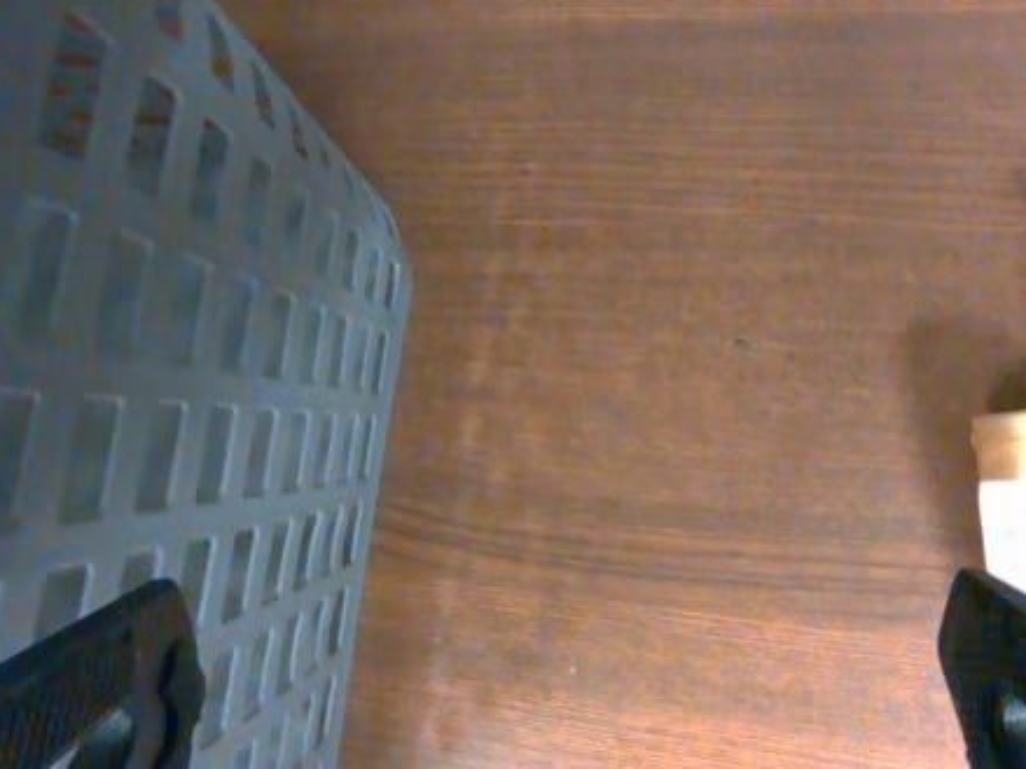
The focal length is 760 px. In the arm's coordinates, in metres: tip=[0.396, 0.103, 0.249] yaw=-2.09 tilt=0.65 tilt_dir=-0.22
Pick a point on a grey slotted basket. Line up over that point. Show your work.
Grey slotted basket: at (59, 349)
Going straight down, the gripper lands at: (692, 515)
Error right in the picture ≈ -0.110 m
Error up in the picture ≈ 0.041 m
Picture right, in the arm's axes = (cos(yaw), sin(yaw)) = (cos(-2.09), sin(-2.09)) = (-0.496, -0.868)
Picture up, in the arm's axes = (-sin(yaw), cos(yaw)) = (0.868, -0.496)
Move = error right × picture right + error up × picture up = -0.110 × (-0.496, -0.868) + 0.041 × (0.868, -0.496) = (0.090, 0.075) m
New position = tip + move = (0.396, 0.103) + (0.090, 0.075) = (0.486, 0.178) m
Distance to move = √(0.090² + 0.075²) = 0.117 m
Lined up to begin with (within 0.02 m)? 0.117 ≥ 0.02, so no
